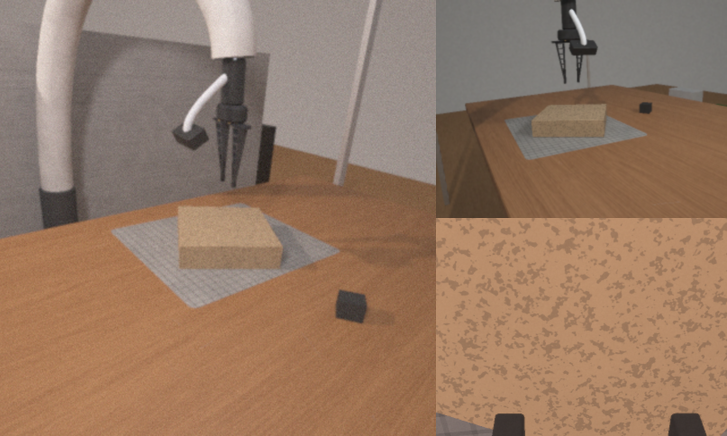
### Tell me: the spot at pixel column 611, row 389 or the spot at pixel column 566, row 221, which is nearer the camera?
spot at pixel column 566, row 221

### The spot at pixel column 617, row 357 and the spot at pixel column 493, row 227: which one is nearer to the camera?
spot at pixel column 493, row 227

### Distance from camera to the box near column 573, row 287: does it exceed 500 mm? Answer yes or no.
No.

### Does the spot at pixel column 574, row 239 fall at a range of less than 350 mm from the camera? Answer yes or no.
Yes.

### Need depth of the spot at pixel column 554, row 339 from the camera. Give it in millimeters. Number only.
210

